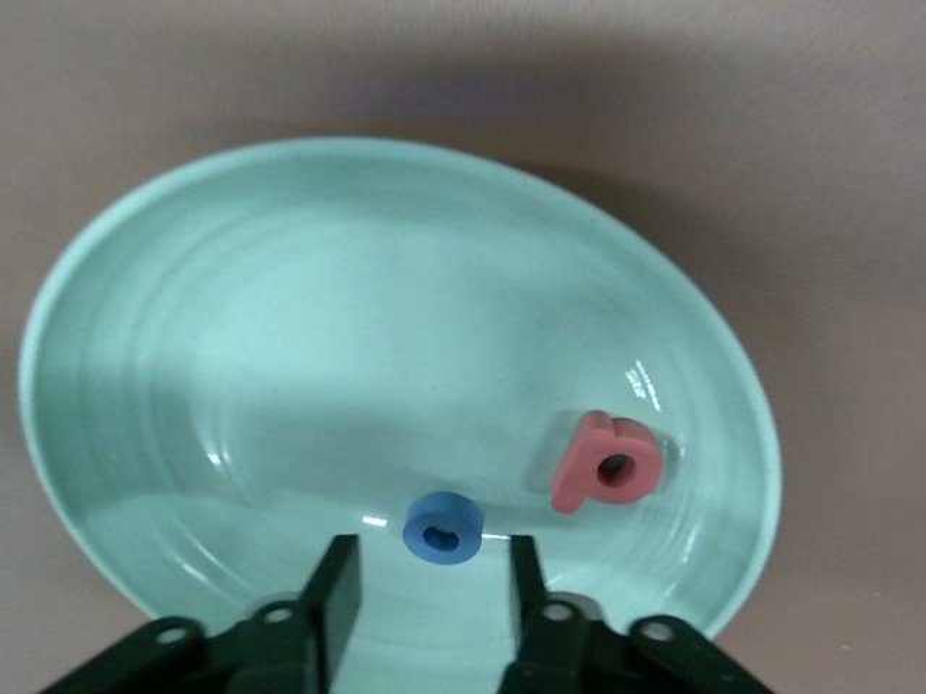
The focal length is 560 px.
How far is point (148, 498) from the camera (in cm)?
17.6
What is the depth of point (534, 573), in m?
0.14
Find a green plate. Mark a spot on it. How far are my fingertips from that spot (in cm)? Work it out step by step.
Where the fingertips would meet: pixel (432, 565), depth ≈ 16.4 cm
Green plate: pixel (290, 289), depth ≈ 14.6 cm
Ahead = object depth - fingertip depth = 14.6 - 16.4 = -1.8 cm
Right of the fingertips ≈ -3.6 cm
Down from the fingertips ≈ -7.9 cm
Straight-line distance = sqrt(ahead^2 + right^2 + down^2) = sqrt((-1.8)^2 + (-3.6)^2 + (-7.9)^2) = 8.9 cm
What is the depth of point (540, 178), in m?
0.13
